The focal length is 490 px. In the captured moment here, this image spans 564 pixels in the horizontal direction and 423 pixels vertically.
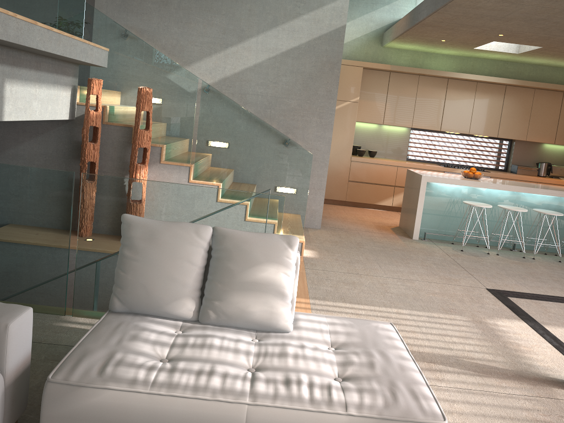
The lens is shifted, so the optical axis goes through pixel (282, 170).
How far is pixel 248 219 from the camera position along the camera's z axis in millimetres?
3191

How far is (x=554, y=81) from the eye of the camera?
9105mm

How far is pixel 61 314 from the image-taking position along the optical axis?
3.27 m

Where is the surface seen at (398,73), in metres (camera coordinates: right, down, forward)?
(2.08, -1.74, 8.70)

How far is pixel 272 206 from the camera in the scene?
10.4 ft

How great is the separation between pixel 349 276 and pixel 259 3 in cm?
373

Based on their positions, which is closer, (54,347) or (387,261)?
(54,347)

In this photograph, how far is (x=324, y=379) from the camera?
209cm

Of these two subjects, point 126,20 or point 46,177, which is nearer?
point 46,177

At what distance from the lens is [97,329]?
2.30m

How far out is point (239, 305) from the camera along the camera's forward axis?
2460 millimetres

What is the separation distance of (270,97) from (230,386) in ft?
16.2

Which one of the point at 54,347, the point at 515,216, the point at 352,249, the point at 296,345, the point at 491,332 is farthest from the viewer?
the point at 515,216

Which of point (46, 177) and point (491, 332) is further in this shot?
point (491, 332)

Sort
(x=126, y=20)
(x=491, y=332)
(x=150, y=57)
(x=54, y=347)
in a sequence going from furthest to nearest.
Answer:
1. (x=126, y=20)
2. (x=150, y=57)
3. (x=491, y=332)
4. (x=54, y=347)

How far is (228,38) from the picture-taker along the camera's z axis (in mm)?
6426

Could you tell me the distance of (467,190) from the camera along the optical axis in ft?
22.4

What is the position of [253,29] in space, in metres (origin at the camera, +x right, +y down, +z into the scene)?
(-0.38, -1.86, 6.41)

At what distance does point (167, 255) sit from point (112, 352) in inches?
21.5

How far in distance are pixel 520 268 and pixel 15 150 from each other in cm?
591

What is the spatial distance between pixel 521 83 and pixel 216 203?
725cm

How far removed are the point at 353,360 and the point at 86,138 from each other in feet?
12.3

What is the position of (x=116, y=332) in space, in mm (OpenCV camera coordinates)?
(-770, 755, 2264)
